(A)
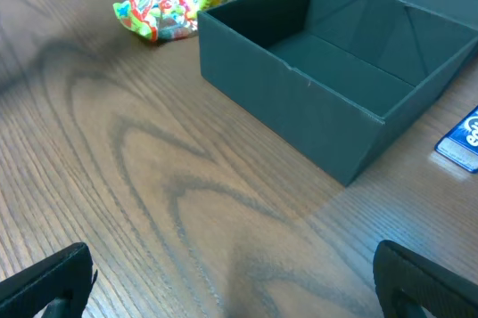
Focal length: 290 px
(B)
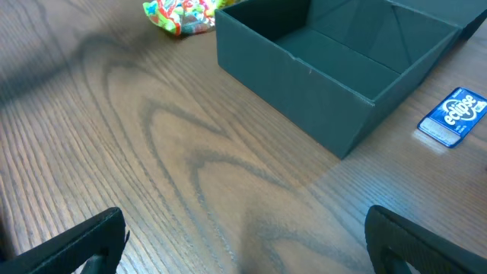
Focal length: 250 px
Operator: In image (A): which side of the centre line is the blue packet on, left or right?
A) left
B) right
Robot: B) right
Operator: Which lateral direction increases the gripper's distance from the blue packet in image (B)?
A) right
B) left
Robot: B) left
